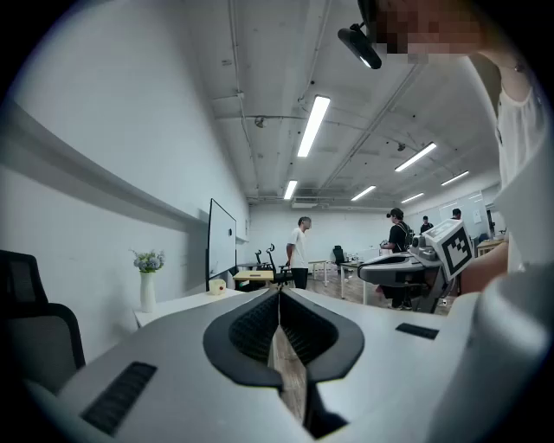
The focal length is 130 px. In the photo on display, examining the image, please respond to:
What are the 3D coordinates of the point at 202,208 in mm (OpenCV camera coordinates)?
(-910, -174, 1480)

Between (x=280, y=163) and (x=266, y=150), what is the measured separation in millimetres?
609

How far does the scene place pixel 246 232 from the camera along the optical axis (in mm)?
4587

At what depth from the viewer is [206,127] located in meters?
1.401

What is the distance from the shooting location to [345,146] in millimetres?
2688

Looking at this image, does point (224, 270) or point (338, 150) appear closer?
point (224, 270)

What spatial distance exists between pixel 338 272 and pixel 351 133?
4.577 meters

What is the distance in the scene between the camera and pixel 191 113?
1001 mm

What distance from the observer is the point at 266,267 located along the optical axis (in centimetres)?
425.3

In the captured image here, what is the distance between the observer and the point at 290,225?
208.61 inches

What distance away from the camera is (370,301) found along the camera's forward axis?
1629 mm

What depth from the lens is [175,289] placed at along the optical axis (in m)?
1.023

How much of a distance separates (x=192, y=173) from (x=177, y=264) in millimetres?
974

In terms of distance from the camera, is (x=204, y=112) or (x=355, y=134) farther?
(x=355, y=134)

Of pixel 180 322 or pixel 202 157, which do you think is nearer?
pixel 180 322

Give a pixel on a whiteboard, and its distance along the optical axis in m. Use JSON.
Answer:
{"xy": [222, 247], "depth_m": 1.724}

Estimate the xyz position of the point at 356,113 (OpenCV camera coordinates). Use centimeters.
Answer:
(137.6, -187.6, 164.4)

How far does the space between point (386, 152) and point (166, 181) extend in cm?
457.2
